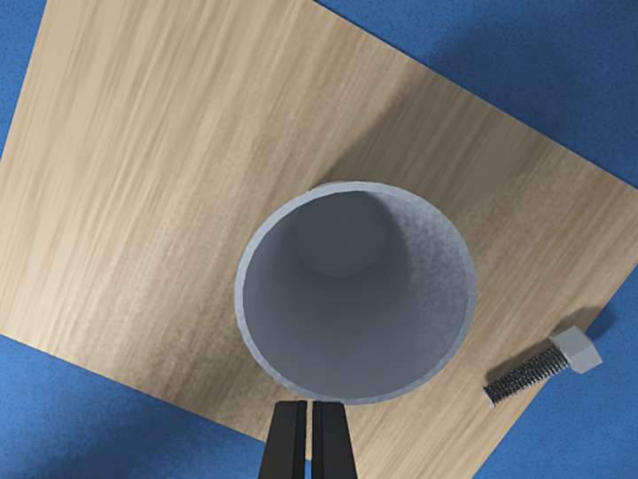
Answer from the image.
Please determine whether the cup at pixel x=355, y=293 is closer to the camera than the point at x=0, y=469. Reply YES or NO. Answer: YES
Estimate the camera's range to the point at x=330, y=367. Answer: 16.9 centimeters
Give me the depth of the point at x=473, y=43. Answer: 21.3 centimeters
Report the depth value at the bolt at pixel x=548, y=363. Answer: 24.7 centimeters
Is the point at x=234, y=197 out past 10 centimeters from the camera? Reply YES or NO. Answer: YES
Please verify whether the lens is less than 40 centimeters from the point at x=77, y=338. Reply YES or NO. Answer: YES
